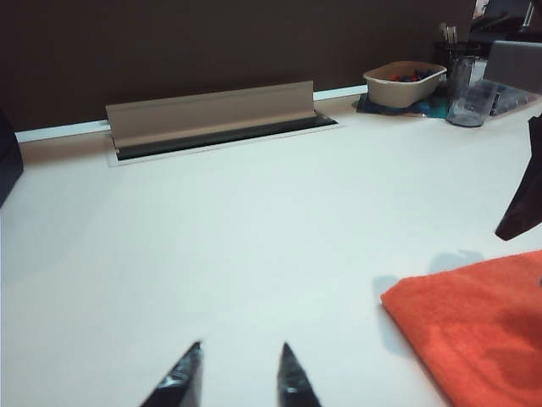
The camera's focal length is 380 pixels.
From the end effector fingertips to the cloth at pixel column 474, row 322 it is 0.243 metres.
